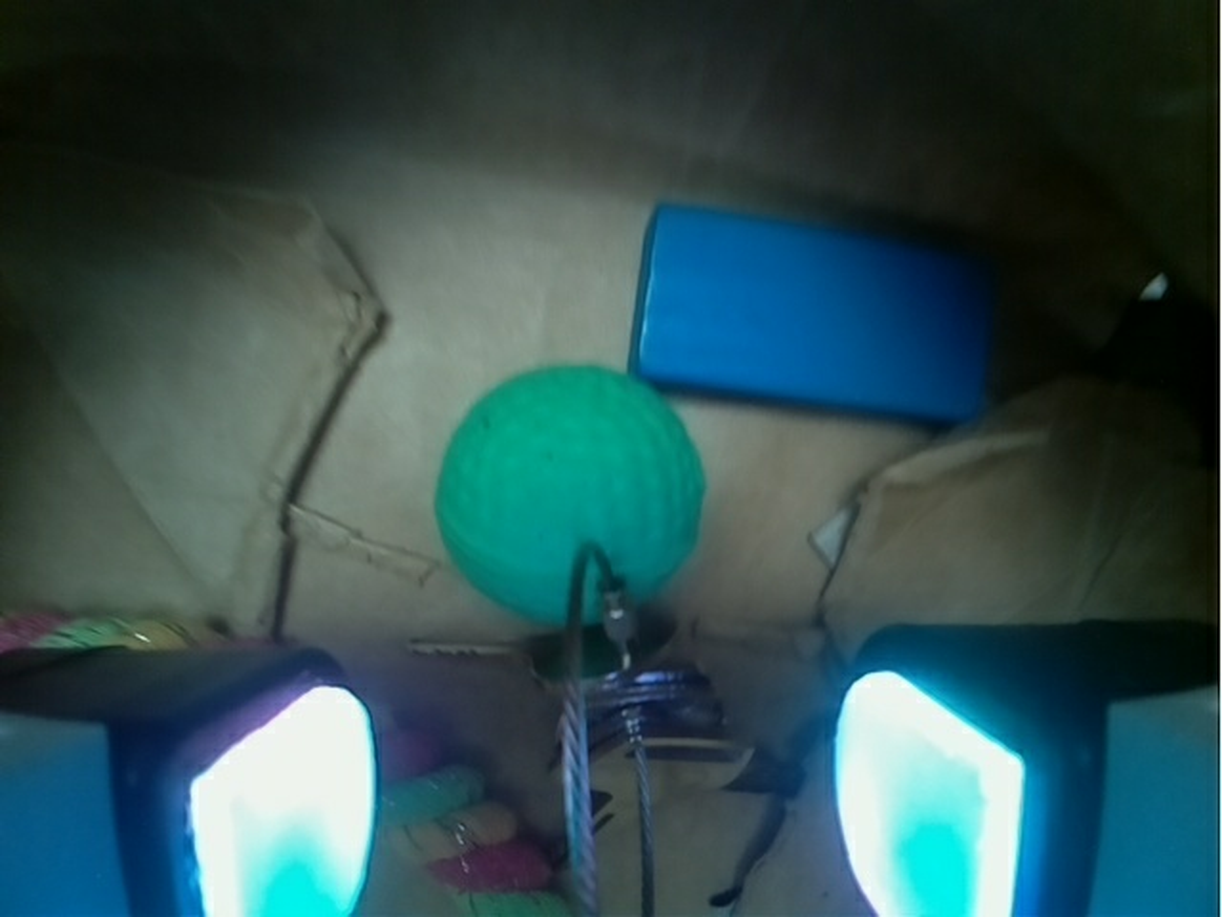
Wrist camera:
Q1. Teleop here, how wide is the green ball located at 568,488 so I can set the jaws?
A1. approx. 38 mm

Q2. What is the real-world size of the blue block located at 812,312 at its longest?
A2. approx. 63 mm

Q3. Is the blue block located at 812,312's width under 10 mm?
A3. no

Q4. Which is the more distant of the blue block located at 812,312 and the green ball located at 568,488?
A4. the blue block

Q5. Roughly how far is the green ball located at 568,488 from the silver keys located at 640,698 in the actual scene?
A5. approx. 33 mm

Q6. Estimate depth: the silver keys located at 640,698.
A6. approx. 90 mm

